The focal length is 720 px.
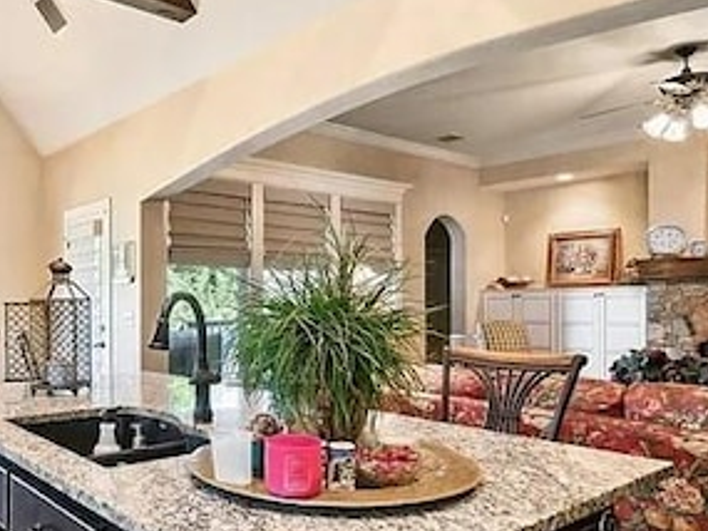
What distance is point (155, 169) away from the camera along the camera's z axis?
494 centimetres

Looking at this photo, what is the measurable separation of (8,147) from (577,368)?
5643mm

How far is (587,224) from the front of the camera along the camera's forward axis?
8490 mm

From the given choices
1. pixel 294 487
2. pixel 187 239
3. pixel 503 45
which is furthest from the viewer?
pixel 187 239

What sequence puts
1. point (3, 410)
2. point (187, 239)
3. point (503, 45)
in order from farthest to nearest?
point (187, 239) → point (503, 45) → point (3, 410)

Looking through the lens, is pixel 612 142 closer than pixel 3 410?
No

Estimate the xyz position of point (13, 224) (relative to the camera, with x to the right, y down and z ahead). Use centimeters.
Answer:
(-313, -38, 625)

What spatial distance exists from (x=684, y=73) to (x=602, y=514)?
4303mm

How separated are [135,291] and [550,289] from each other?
473 cm

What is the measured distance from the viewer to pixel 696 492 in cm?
297

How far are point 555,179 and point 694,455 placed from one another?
5511 millimetres

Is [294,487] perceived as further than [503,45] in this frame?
No

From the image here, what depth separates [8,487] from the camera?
1701 millimetres

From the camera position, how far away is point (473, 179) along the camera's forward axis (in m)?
8.51

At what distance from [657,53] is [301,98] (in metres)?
2.65

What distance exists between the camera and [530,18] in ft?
9.75

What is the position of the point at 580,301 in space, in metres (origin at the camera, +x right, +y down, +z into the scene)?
(2.23, 0.39, 7.84)

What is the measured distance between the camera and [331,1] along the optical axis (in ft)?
12.2

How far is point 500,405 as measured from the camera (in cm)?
258

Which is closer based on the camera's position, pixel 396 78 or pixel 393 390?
pixel 393 390

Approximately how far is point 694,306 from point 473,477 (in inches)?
243

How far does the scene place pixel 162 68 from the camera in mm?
4725

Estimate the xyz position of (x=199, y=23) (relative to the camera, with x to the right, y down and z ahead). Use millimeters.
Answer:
(-929, -1420, 4257)
